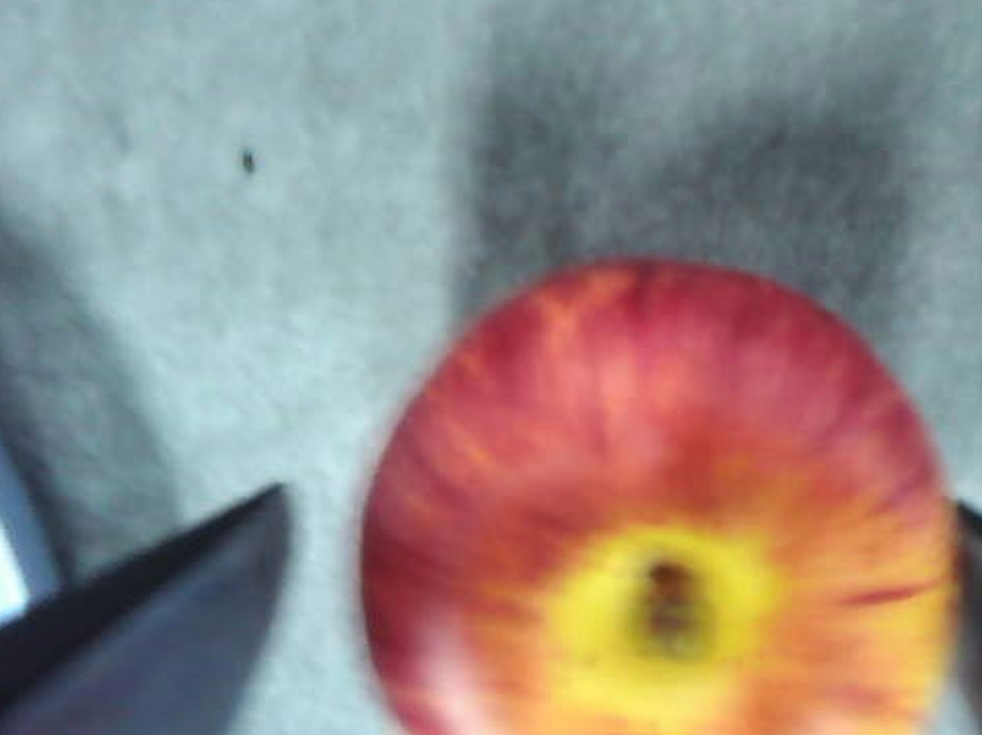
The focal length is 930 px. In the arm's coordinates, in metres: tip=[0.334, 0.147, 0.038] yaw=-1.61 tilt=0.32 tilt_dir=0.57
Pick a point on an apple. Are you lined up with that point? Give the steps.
Apple: at (661, 526)
Where the gripper would land: (610, 507)
Gap right in the picture ≈ 0.012 m
Gap up in the picture ≈ 0.009 m, after correcting for the viewing angle (in raw pixels, the point is below the landing spot)
Picture right, in the arm's axes = (cos(yaw), sin(yaw)) = (cos(-1.61), sin(-1.61)) = (-0.039, -0.999)
Picture up, in the arm's axes = (-sin(yaw), cos(yaw)) = (0.999, -0.039)
Move = gap right × picture right + gap up × picture up = 0.012 × (-0.039, -0.999) + 0.009 × (0.999, -0.039) = (0.009, -0.012) m
New position = tip + move = (0.334, 0.147) + (0.009, -0.012) = (0.343, 0.135) m
Length of the move = √(0.009² + (-0.012)²) = 0.015 m
Lined up (within 0.02 m)? 0.015 < 0.02, so yes
